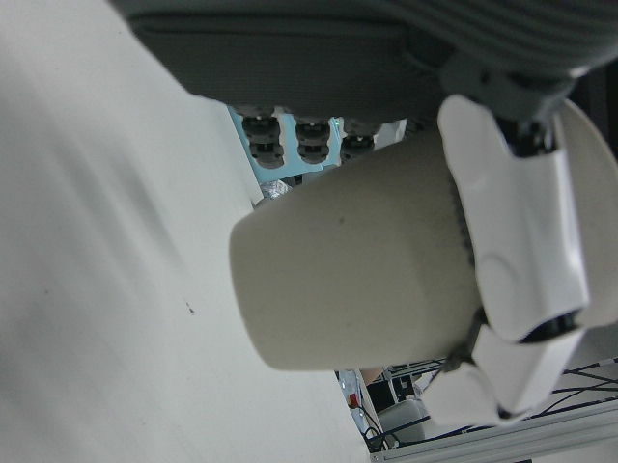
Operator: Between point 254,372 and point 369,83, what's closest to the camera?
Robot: Point 369,83
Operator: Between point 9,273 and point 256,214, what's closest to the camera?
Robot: Point 256,214
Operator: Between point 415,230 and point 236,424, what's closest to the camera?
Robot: Point 415,230
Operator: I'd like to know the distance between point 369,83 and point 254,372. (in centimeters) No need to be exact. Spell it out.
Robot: Thirty-four centimetres
